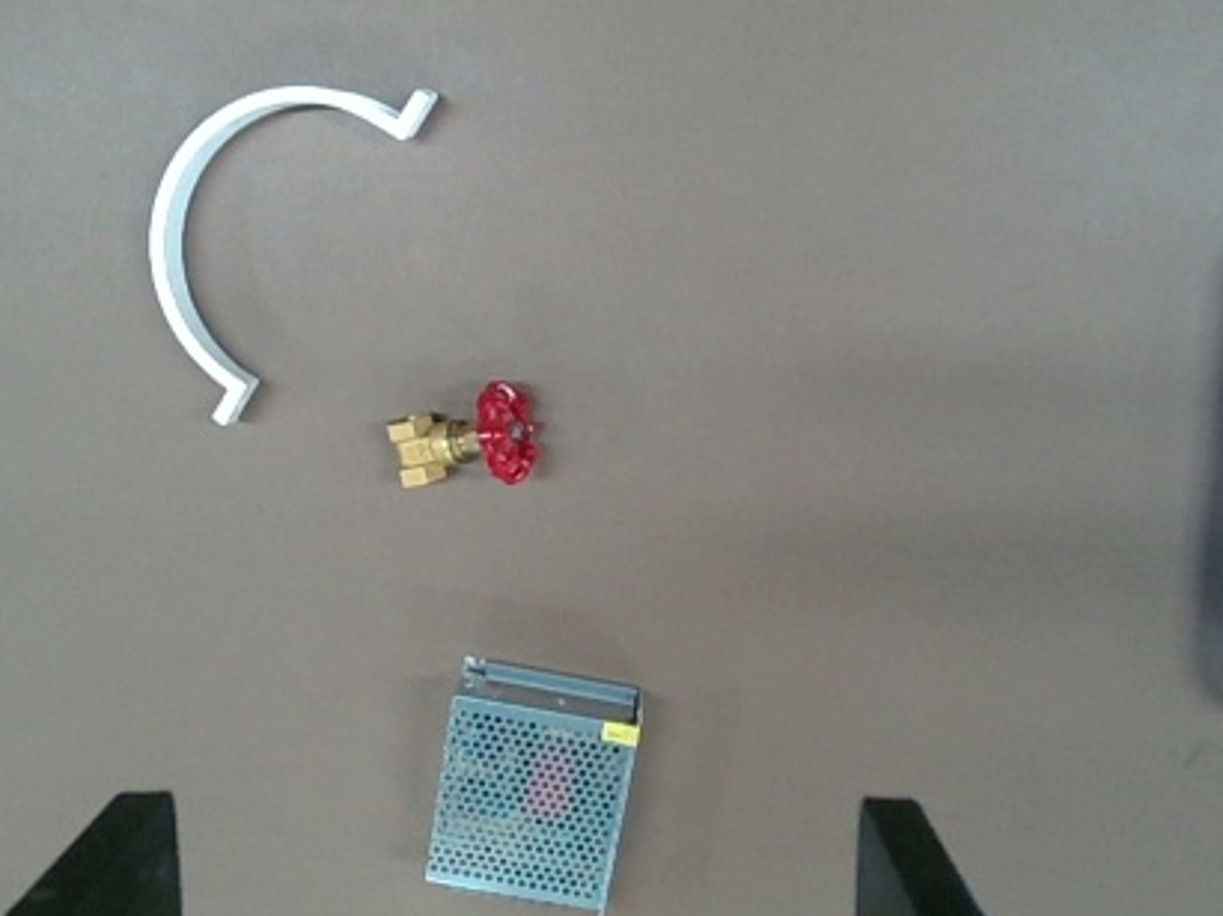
Prompt: Give me the width of the perforated metal box near (537, 756), please. Report lengths in centimetres. Format: JSON
Response: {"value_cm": 10.0}

